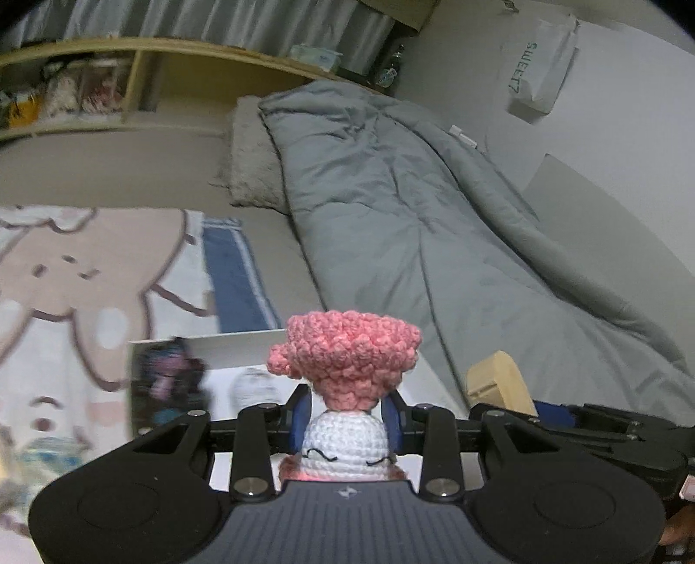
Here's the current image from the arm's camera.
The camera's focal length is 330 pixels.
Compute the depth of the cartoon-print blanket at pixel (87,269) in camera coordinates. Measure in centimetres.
32.7 cm.
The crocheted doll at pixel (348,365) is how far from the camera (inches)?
4.8 in.
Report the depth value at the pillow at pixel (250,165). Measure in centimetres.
64.0 cm.
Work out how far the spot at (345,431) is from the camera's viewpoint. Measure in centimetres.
11.5 cm.
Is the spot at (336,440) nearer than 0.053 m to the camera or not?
No.
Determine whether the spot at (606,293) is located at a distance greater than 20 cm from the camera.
Yes.
